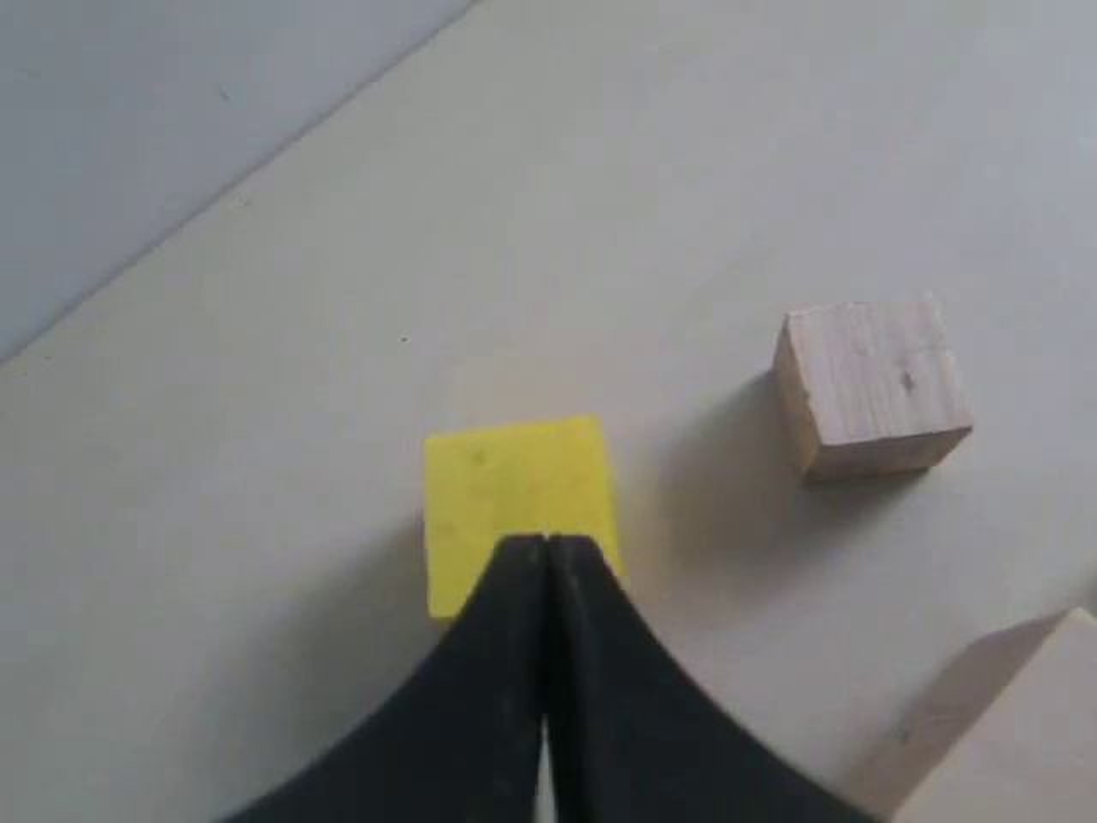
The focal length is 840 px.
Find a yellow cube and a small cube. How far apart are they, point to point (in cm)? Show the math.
Yellow cube: at (513, 503), depth: about 26.9 cm
Small cube: at (871, 390), depth: about 27.7 cm
Difference in the image plane: about 12.2 cm
Depth difference = 27.7 - 26.9 = 0.8 cm
Distance = sqrt(difference in the image plane^2 + depth difference^2) = sqrt(12.2^2 + 0.8^2) = 12.2 cm
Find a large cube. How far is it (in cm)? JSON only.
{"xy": [1010, 736], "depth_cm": 20.8}
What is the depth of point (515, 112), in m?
0.404
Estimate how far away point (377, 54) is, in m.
0.417
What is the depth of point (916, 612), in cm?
29.5
